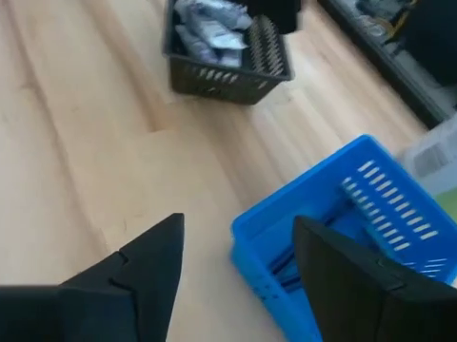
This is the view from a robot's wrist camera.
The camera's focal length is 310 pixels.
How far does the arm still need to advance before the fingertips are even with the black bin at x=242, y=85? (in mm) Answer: Ignoring sideways offset, the black bin at x=242, y=85 is ahead of the fingertips along the gripper's pointing direction by 185 mm.
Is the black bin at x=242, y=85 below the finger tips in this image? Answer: No.
